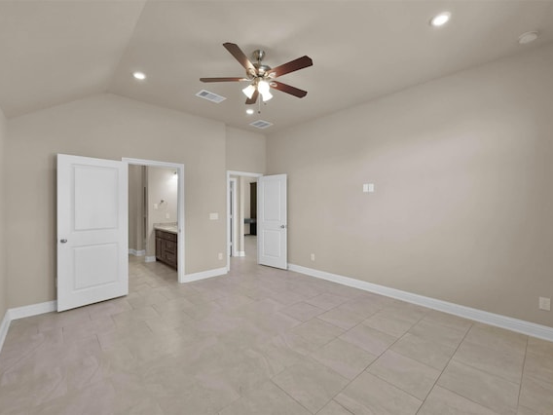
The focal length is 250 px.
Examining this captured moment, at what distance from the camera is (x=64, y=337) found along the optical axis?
9.01ft

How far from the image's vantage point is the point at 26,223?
3322 millimetres

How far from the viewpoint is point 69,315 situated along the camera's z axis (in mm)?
3316

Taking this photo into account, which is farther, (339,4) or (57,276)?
(57,276)

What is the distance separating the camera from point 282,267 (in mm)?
5479

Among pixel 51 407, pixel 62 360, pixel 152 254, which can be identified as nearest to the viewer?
pixel 51 407

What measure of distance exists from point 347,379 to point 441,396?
2.21ft

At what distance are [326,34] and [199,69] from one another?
159 centimetres

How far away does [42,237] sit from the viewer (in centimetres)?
342

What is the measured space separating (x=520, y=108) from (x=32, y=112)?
591 cm

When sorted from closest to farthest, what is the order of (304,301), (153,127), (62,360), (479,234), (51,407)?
(51,407) → (62,360) → (479,234) → (304,301) → (153,127)

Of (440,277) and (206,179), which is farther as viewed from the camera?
(206,179)

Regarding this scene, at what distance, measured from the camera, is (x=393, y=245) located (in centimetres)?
377

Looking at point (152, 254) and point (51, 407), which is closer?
point (51, 407)

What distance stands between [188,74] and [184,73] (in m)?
0.05

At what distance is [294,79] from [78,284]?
4030 millimetres

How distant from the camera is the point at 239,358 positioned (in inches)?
90.6

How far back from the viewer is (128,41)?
2563 millimetres

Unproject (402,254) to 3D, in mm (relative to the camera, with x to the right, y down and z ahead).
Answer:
(1887, 704, 3674)

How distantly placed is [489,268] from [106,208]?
512 centimetres

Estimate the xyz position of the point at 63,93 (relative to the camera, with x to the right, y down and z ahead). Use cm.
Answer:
(-262, -141, 320)

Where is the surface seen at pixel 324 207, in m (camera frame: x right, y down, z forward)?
(0.94, -0.01, 4.79)

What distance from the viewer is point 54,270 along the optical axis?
11.5 ft
